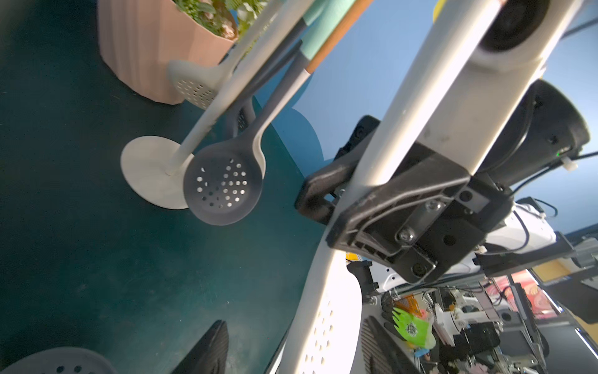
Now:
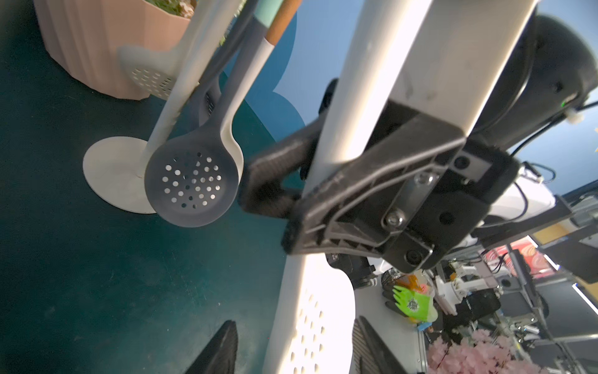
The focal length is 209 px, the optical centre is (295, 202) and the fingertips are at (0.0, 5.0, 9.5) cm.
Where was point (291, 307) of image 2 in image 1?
[316, 297]
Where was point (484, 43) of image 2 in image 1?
[494, 100]
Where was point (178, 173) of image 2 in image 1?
[211, 175]
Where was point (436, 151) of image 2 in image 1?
[445, 185]
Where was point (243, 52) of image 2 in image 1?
[286, 78]
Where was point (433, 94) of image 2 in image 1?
[446, 137]
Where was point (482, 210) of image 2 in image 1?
[479, 236]
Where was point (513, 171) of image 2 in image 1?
[507, 208]
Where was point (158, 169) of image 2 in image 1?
[195, 169]
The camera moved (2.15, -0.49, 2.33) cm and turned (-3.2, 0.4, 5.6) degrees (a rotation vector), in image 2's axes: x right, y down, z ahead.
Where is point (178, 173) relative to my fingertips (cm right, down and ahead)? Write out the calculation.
Same point in image 1: (211, 175)
Lens distortion: small
Without the rotation = (211, 175) rotated by (3.2, -0.4, -5.6) degrees = (206, 171)
Shift in x = 206 - 178 = 28 px
Pixels from centre = 206 - 295 = -89 px
Depth = (focal length * move right - pixels from centre * move ahead) / shift = (209 * 2.15 - (-89) * 2.33) / 28 = (449.35 - (-207.37)) / 28 = 656.72 / 28 = 23.5 cm
Right of the camera ≈ -13.2 cm
Down from the camera ≈ -3.0 cm
From the fingertips = (right, down, depth) - fingertips = (-13.2, -3.0, 23.5) - (0.0, 5.0, 9.5) = (-13.2, -8.0, 14.0) cm
If I closed now, would that point be between the fingertips? no
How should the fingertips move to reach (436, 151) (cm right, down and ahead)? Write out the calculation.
Same point in image 1: (445, 185)
Lens distortion: small, but non-square pixels can throw off triangulation
Depth ≈ 7.7 cm
Right of the camera ≈ 5.2 cm
Down from the camera ≈ -1.7 cm
From the fingertips = (right, down, depth) - fingertips = (5.2, -1.7, 7.7) - (0.0, 5.0, 9.5) = (5.2, -6.7, -1.8) cm
If I closed now, would that point be between the fingertips? no
